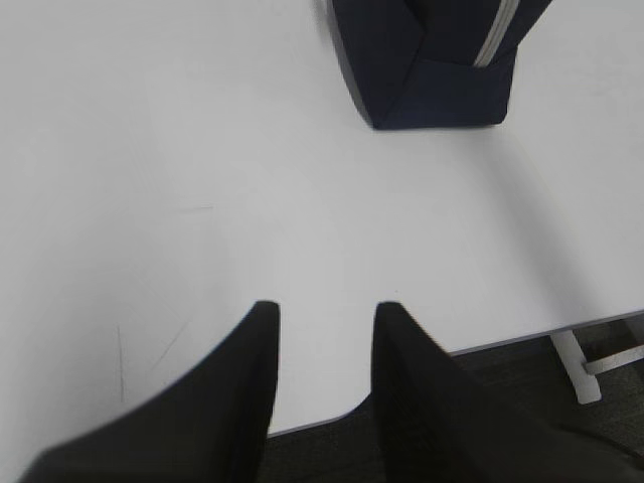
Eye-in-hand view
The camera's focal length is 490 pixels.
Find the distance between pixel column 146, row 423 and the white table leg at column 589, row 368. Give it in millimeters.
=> approx 1288 millimetres
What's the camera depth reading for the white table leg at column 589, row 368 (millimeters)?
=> It's roughly 1145 millimetres from the lens.
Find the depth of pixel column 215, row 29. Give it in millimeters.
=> The depth is 512 millimetres.
